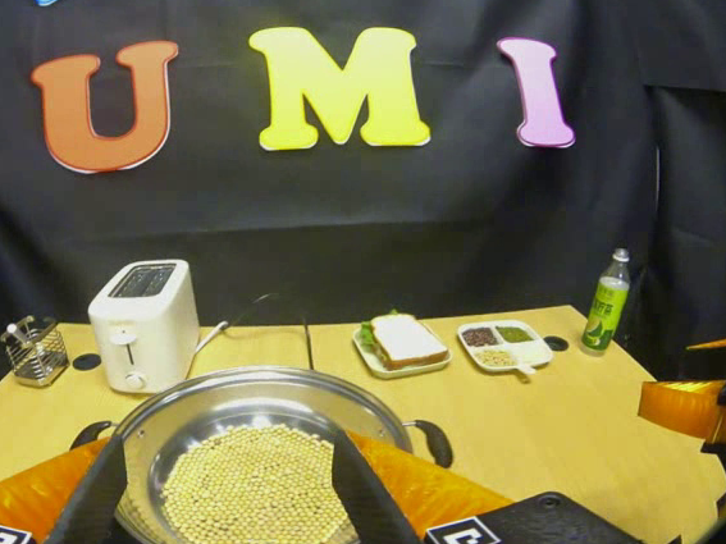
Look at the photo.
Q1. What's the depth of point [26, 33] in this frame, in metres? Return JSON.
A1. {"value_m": 0.499}

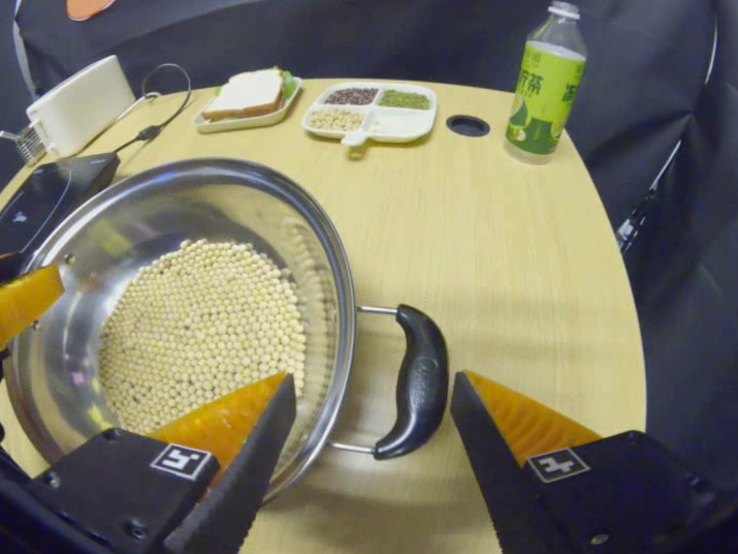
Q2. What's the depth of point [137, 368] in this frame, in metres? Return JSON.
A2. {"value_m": 0.204}

